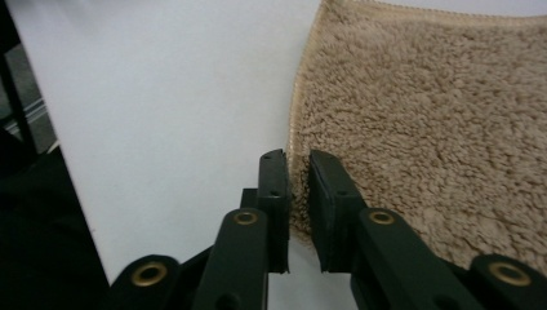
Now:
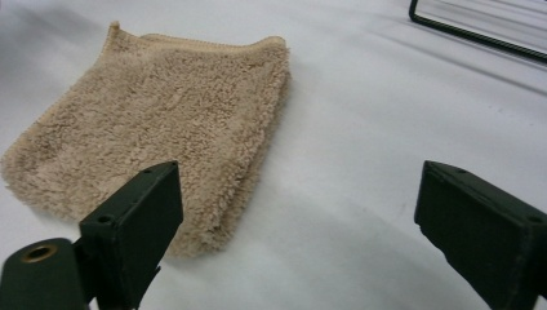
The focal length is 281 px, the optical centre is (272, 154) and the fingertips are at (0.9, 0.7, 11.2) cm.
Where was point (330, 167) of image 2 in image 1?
out of view
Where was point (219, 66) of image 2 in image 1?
[509, 47]
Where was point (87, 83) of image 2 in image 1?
[323, 69]
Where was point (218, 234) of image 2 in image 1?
out of view
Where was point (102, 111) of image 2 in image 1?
[365, 114]
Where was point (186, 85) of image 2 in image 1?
[467, 76]
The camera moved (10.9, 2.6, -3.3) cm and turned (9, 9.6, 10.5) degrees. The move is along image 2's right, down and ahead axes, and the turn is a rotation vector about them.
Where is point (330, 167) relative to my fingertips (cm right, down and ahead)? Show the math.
In image 1: out of view, so can't triangulate
Estimated depth ~ 14.3 cm
Right of the camera = (x - centre x) * depth / focal length = (330 - 272) * 14.3 / 281 = 3.0 cm
Down from the camera = (y - centre y) * depth / focal length = (167 - 154) * 14.3 / 281 = 0.7 cm
From the fingertips = (right, down, depth) - fingertips = (3.0, 0.7, 14.3) - (0.9, 0.7, 11.2) = (2.1, 0.0, 3.1) cm
Would the fingertips close on that exact spot? no
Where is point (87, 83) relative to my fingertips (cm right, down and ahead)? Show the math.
In image 1: (323, 69)
Lens distortion: small
With the camera's turn undone = (323, 69) rotated by (-9, -9.6, -10.5) degrees = (263, 113)
Parallax in x = 263 - 87 = 176 px
Pixels from centre = 263 - 272 = -9 px
Depth = (focal length * move right - pixels from centre * move ahead) / parallax = (281 * 10.9 - (-9) * (-3.3)) / 176 = (3062.9 - 29.7) / 176 = 3033.2 / 176 = 17.2 cm
Right of the camera ~ -11.5 cm
Down from the camera ~ -4.4 cm
From the fingertips = (right, down, depth) - fingertips = (-11.5, -4.4, 17.2) - (0.9, 0.7, 11.2) = (-12.4, -5.1, 6.0) cm
Would the fingertips close on that exact spot? no
